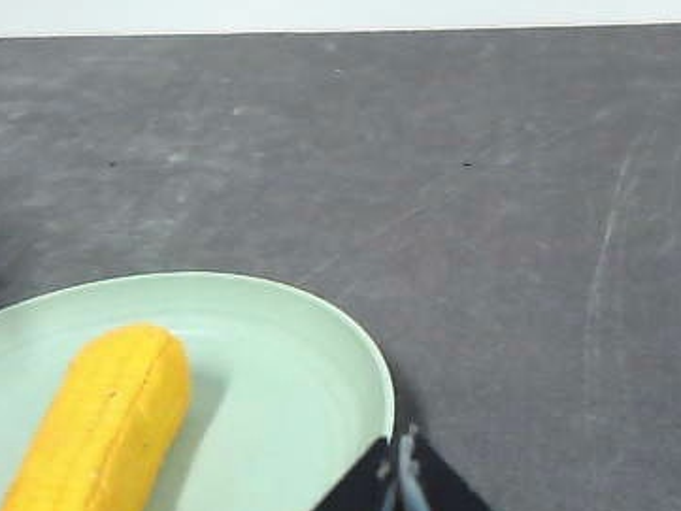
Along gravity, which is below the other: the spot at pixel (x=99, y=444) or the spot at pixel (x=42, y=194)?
The spot at pixel (x=42, y=194).
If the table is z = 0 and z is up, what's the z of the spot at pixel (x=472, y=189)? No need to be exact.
0 cm.
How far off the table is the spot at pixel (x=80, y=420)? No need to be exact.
4 cm.
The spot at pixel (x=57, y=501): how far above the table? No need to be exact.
4 cm.
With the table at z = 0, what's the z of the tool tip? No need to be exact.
12 cm.
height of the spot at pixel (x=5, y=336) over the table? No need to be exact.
2 cm.
